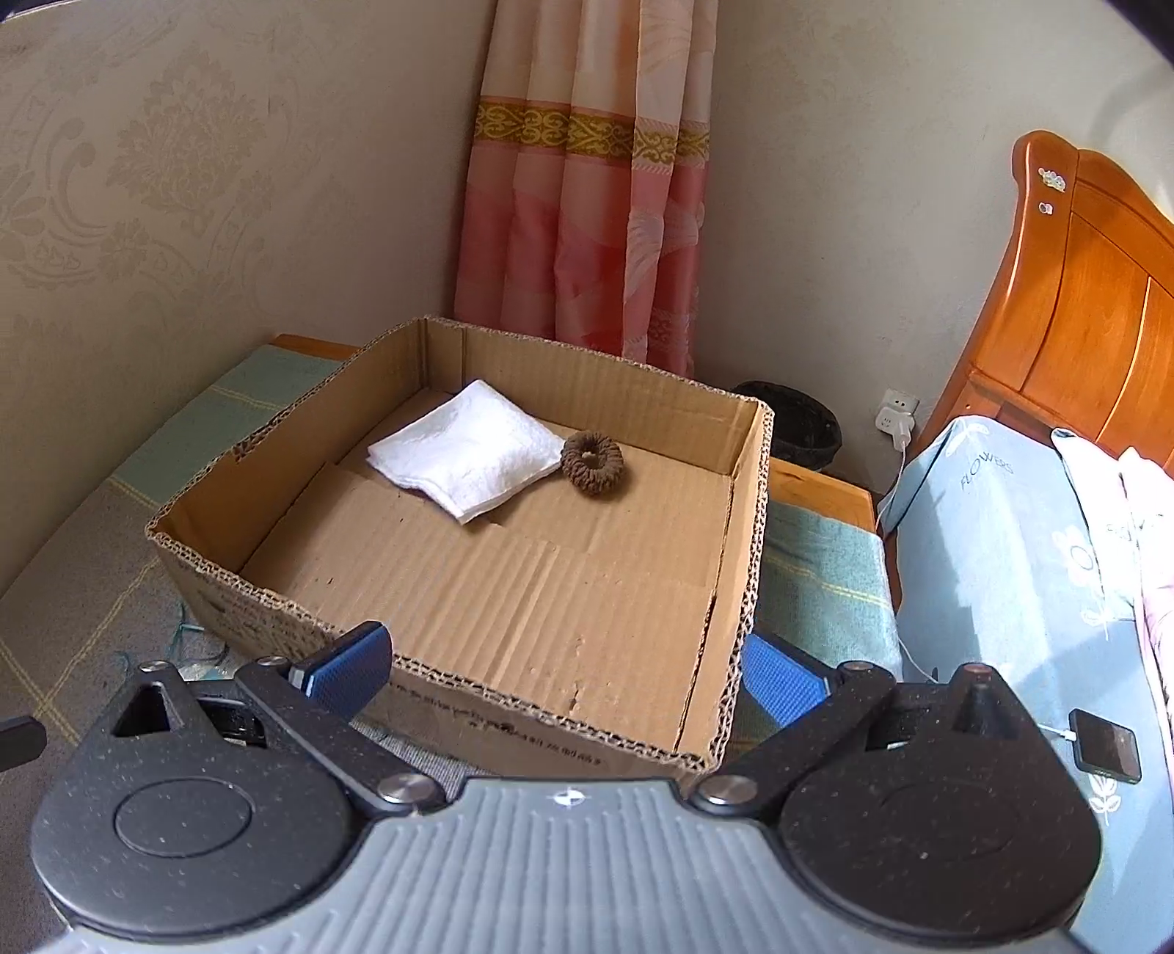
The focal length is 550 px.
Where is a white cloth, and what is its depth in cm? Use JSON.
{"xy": [478, 448], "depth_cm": 32.7}
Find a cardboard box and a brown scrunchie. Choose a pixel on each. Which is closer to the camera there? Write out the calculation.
Cardboard box: pixel (569, 634), depth ≈ 25.7 cm
Brown scrunchie: pixel (593, 461), depth ≈ 34.7 cm
Depths: 25.7 < 34.7
Closer: cardboard box
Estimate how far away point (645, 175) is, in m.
0.638
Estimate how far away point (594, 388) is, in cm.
36.0
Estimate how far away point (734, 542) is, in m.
0.286
